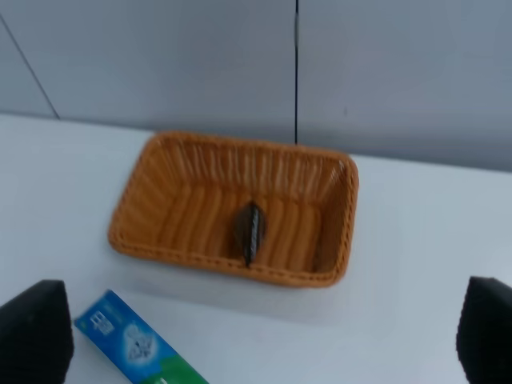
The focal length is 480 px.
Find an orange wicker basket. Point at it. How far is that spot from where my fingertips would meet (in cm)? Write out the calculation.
Where the fingertips would meet: at (273, 319), depth ~ 12.0 cm
Orange wicker basket: at (190, 182), depth ~ 72.4 cm
Ahead = object depth - fingertip depth = 72.4 - 12.0 = 60.4 cm
Right of the fingertips ~ -10.1 cm
Down from the fingertips ~ -5.1 cm
Straight-line distance = sqrt(ahead**2 + right**2 + down**2) = sqrt(60.4**2 + (-10.1)**2 + (-5.1)**2) = 61.5 cm
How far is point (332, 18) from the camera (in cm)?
58.4
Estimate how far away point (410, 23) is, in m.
0.57
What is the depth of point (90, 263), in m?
0.68
